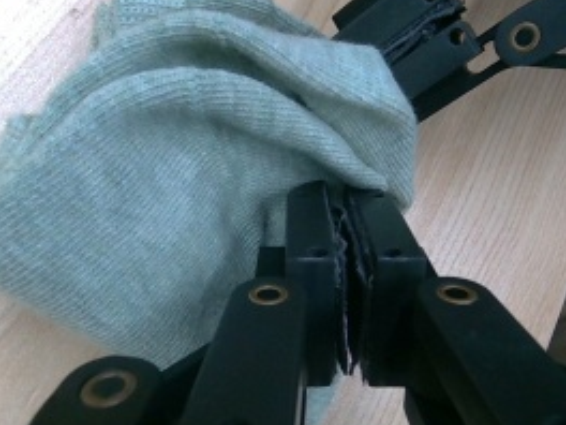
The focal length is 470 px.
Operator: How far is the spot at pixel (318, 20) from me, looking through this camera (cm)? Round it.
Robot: 13 centimetres
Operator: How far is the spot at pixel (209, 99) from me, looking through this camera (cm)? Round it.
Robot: 8 centimetres
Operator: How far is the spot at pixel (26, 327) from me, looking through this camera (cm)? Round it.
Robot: 10 centimetres
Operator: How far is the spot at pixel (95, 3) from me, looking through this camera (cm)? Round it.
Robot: 11 centimetres
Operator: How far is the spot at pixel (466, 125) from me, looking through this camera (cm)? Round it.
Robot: 14 centimetres
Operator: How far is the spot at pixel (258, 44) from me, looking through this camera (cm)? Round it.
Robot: 7 centimetres
